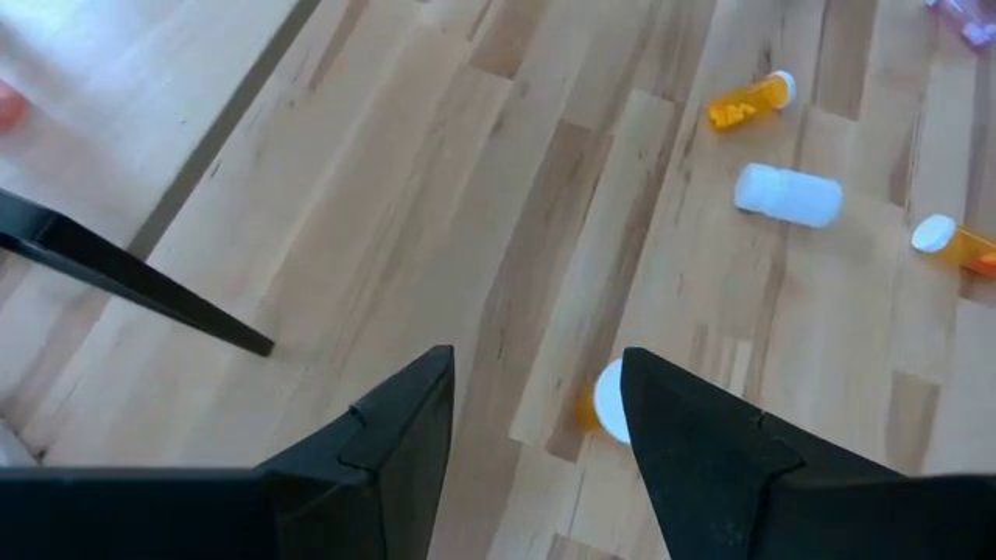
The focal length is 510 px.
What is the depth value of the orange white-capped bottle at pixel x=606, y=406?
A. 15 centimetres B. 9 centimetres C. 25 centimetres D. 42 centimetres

C

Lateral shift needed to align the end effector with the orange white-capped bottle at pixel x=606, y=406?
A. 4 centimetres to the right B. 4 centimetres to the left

A

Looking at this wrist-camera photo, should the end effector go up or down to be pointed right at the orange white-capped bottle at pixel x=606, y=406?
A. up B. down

B

